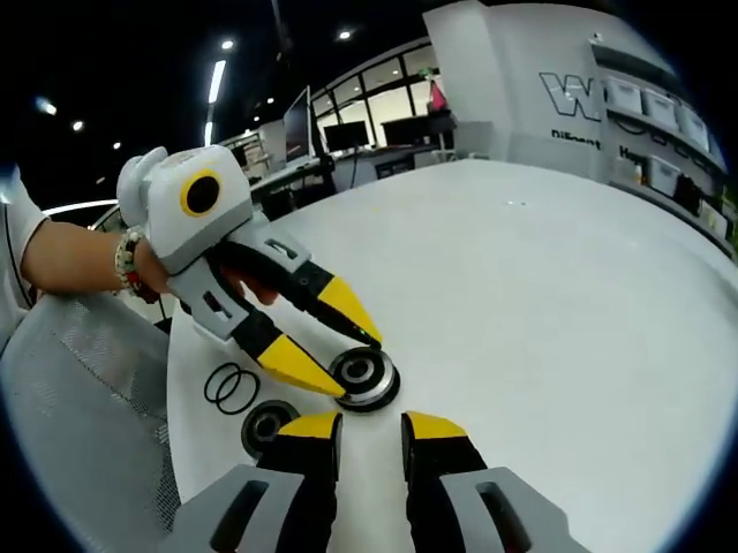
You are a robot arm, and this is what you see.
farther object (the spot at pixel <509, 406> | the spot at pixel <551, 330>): the spot at pixel <551, 330>
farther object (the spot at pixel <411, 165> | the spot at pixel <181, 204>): the spot at pixel <411, 165>
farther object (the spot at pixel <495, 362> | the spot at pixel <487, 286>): the spot at pixel <487, 286>
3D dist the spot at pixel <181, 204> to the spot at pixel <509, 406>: 0.209 m
